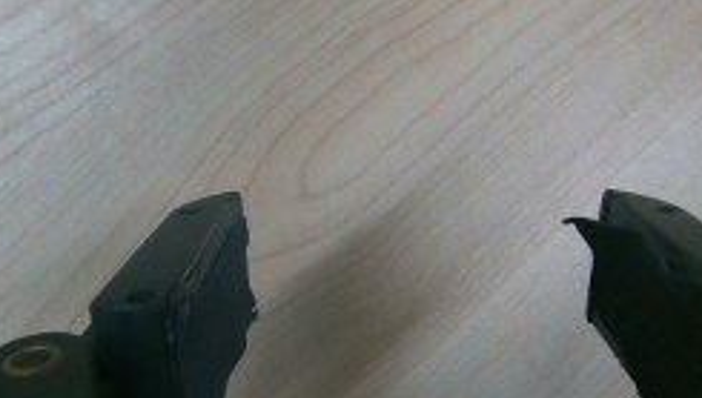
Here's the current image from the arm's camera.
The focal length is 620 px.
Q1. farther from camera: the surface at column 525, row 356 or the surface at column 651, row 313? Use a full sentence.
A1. Checking the surface at column 525, row 356 against the surface at column 651, row 313, the farther from the camera turns out to be the surface at column 525, row 356.

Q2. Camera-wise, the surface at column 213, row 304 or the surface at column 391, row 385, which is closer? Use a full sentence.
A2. Between the surface at column 213, row 304 and the surface at column 391, row 385, the lens is nearest to the surface at column 213, row 304.

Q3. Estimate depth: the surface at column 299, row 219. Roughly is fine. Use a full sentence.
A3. Relative to the camera, the surface at column 299, row 219 sits at a depth of 14 cm.

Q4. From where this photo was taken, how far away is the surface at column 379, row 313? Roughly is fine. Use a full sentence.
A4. The distance between the lens and the surface at column 379, row 313 is 14 cm.

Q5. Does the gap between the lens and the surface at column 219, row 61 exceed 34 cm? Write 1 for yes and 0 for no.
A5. 0

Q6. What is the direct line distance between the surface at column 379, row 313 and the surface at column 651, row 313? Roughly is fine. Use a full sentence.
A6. A straight line from the surface at column 379, row 313 to the surface at column 651, row 313 would be 7 cm long.

